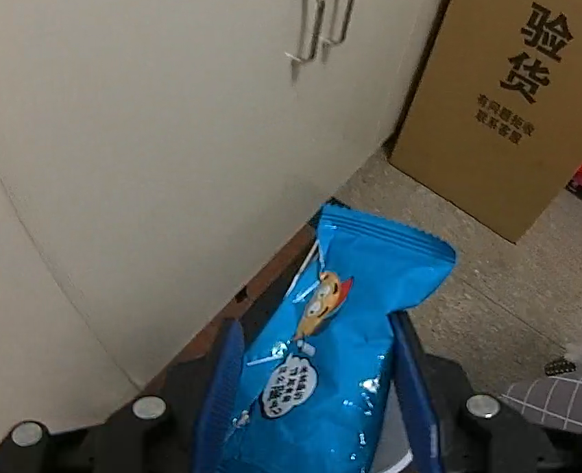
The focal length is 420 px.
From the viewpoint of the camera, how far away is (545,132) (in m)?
0.809

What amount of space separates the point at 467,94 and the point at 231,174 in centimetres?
65.2

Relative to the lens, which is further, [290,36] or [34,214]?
[290,36]

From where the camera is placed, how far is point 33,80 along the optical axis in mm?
214

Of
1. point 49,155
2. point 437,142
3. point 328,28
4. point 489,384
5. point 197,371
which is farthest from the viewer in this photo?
point 437,142

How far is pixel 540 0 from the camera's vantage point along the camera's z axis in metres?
0.625

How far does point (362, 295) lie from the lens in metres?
0.120

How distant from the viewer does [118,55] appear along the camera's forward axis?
0.857 ft

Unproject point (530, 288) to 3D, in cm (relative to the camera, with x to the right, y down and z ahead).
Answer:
(62.1, 14.2, 97.0)

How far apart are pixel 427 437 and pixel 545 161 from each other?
3.246 ft

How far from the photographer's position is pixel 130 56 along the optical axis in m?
0.271

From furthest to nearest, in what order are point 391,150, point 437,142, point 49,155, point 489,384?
point 391,150 → point 437,142 → point 489,384 → point 49,155

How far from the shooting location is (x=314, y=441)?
9.5 cm

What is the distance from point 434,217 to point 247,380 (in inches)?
40.80

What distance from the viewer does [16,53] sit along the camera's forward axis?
19.1cm

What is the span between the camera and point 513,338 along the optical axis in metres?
0.883

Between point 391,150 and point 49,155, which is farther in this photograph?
point 391,150

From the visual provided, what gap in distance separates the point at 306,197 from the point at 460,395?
740 mm

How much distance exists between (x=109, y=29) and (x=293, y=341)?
242 mm

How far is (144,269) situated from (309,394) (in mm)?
398

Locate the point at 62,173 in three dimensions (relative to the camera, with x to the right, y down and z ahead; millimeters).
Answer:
(-172, -46, 281)

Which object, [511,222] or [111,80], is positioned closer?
[111,80]

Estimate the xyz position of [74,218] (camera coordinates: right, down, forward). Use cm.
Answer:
(-18.1, -1.4, 31.9)
